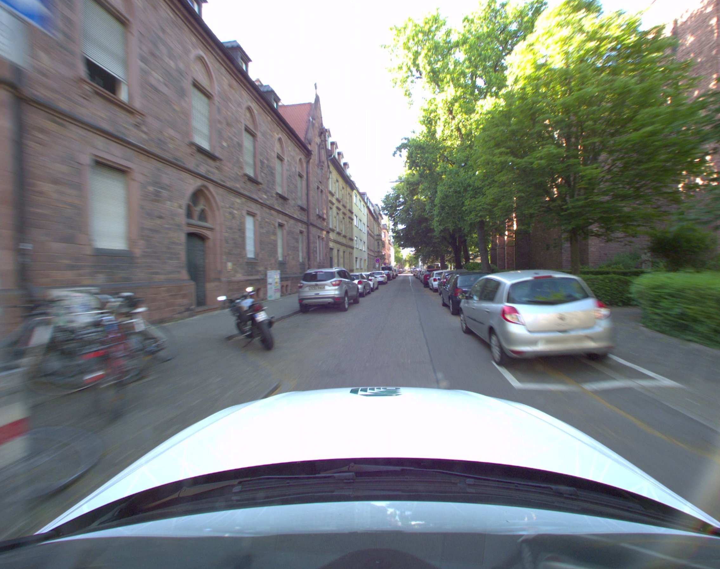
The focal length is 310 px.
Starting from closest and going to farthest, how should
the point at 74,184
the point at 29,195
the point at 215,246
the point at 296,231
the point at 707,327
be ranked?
the point at 707,327
the point at 29,195
the point at 74,184
the point at 215,246
the point at 296,231

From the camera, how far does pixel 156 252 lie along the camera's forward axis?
28.3ft

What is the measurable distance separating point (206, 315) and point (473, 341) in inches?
335

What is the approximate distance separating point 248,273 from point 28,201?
7.87 meters

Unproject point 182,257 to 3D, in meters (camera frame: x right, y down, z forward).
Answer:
(-5.40, -0.83, 9.58)

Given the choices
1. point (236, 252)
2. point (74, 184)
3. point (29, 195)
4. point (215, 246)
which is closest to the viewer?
point (29, 195)

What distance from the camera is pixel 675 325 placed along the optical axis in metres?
5.82

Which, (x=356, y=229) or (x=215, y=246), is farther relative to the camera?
(x=356, y=229)

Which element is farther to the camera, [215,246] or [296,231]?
[296,231]

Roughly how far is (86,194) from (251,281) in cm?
707

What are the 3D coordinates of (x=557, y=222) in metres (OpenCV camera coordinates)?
(7.77, -2.42, 11.71)

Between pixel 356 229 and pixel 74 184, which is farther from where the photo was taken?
pixel 356 229

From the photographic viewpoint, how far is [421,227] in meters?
32.4

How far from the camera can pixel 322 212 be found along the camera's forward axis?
80.4 ft

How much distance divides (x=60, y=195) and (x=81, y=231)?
765mm

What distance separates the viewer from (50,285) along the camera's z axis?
614 centimetres

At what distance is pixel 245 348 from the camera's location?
6795 millimetres

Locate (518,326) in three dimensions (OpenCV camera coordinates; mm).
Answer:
(2376, 617, 4554)

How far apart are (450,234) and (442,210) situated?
64.0ft

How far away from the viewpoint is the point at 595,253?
21.1 meters

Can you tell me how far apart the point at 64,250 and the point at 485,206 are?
14176 millimetres

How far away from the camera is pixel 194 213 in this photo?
1050 cm

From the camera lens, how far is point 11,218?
5.44 m
